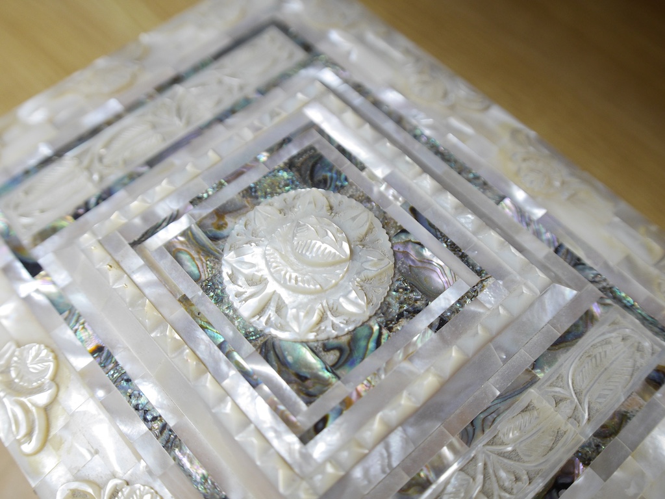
<question>Set the gripper width for the circular shell medallion seen at (308,265): how wide is it, in cm?</question>
<answer>approximately 4.5 centimetres</answer>
